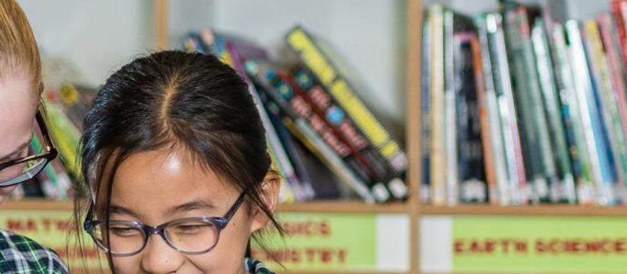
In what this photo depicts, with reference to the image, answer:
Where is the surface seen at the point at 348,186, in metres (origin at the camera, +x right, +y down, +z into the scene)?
(0.07, 0.09, 2.64)

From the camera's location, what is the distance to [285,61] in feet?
8.94

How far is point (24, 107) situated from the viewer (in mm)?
1166

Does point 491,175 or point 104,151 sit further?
point 491,175

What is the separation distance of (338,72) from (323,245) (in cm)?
32

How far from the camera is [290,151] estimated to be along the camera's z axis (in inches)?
98.7

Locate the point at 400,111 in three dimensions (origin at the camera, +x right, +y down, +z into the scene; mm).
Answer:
(173, -50, 2753)

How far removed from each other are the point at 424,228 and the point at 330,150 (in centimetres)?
22

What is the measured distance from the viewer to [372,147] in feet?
8.12

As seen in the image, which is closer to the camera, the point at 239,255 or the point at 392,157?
the point at 239,255

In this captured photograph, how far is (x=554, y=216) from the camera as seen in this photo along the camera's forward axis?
242 cm

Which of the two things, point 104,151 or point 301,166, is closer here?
point 104,151

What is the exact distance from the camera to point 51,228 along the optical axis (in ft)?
8.38

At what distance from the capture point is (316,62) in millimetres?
2496

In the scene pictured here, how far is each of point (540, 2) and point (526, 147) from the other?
0.30m

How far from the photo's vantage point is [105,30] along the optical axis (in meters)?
2.84

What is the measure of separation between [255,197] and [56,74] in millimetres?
1484

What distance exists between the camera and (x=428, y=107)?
246 centimetres

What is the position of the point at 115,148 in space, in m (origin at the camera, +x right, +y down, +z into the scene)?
(-0.19, 0.01, 1.31)

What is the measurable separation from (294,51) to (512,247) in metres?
0.56

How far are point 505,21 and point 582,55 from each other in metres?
0.15
